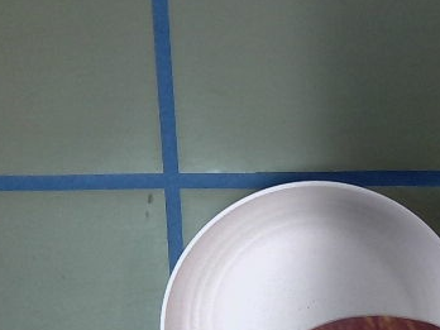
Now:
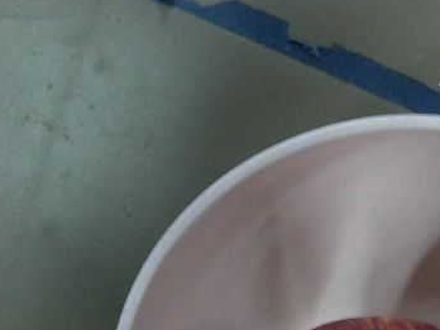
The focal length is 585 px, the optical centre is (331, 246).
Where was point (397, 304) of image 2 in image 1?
out of view
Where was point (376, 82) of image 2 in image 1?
out of view
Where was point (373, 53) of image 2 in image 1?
out of view
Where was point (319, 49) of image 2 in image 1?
out of view
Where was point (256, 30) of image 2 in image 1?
out of view
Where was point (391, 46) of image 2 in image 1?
out of view
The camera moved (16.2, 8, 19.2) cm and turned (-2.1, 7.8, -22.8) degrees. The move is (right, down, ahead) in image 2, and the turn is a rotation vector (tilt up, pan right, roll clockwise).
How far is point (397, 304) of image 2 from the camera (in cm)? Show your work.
In image 1: out of view, so can't triangulate
Depth ≈ 21.7 cm
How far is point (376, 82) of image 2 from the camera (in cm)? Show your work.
In image 1: out of view, so can't triangulate
Depth ≈ 20.0 cm
